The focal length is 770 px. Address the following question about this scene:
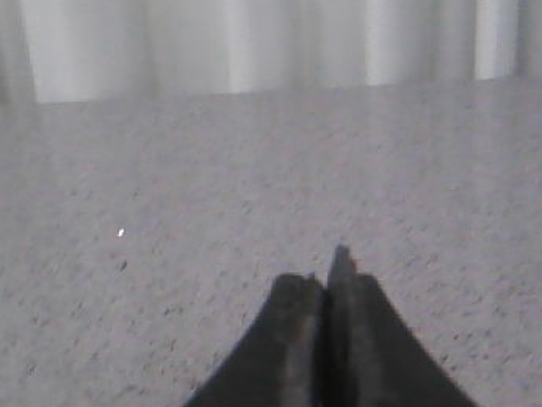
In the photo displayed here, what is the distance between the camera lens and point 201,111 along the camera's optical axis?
2.253 ft

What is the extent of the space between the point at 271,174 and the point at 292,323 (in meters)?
0.447

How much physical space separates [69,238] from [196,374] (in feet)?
0.539

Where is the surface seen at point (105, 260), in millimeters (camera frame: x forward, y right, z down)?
(452, -94, 32)

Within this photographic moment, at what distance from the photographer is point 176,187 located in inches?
21.21

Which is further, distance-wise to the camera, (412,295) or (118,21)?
(118,21)

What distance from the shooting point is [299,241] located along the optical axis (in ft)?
1.492

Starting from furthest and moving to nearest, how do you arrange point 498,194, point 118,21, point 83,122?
point 118,21
point 83,122
point 498,194

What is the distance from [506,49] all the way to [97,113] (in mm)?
390

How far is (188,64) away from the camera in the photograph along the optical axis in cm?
74.4

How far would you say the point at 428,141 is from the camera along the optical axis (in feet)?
1.930

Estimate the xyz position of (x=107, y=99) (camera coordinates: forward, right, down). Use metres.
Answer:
(0.739, -0.155, -0.099)

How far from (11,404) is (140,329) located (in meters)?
0.067

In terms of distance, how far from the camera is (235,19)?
0.701m

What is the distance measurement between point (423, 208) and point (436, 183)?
0.040 m

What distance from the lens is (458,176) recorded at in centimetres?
52.4

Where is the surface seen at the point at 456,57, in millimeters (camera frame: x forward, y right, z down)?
(745, 184, -145)

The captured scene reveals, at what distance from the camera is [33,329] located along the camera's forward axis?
395 millimetres

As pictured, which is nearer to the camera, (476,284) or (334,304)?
(334,304)

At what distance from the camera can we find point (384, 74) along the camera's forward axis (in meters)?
0.732

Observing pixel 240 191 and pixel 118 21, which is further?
pixel 118 21

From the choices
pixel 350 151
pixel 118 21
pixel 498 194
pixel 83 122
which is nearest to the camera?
pixel 498 194

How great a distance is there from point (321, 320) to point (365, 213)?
0.377m
